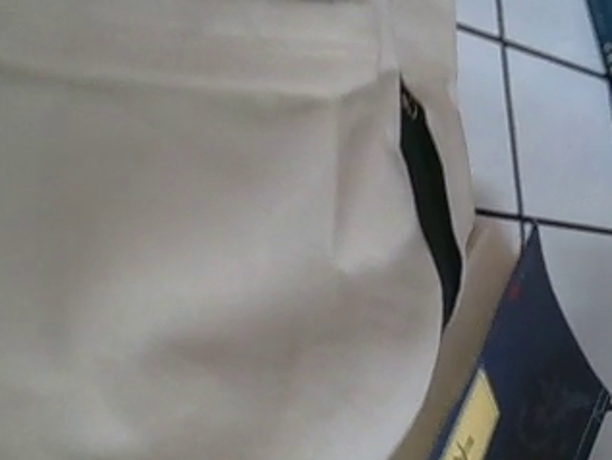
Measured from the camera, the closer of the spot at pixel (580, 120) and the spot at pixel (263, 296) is the spot at pixel (263, 296).
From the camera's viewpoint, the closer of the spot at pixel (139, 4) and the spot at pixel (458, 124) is the spot at pixel (139, 4).
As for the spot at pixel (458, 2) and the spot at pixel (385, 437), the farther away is the spot at pixel (458, 2).
